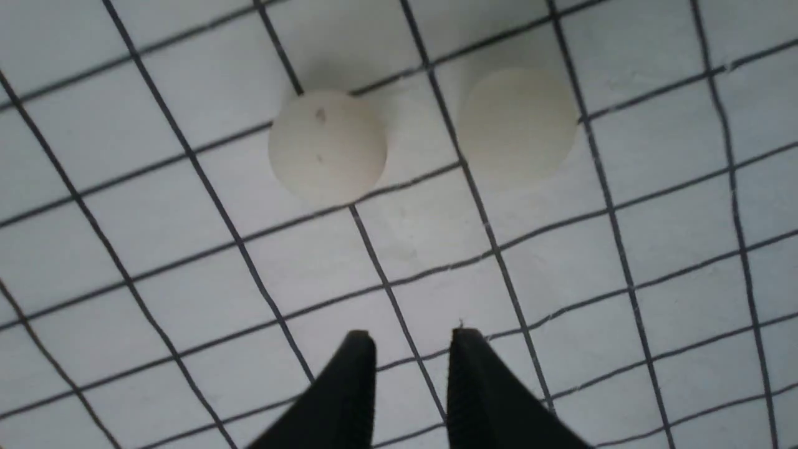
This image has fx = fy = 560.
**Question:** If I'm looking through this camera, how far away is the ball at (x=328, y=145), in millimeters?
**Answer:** 195 mm

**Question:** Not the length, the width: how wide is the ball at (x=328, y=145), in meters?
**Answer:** 0.041 m

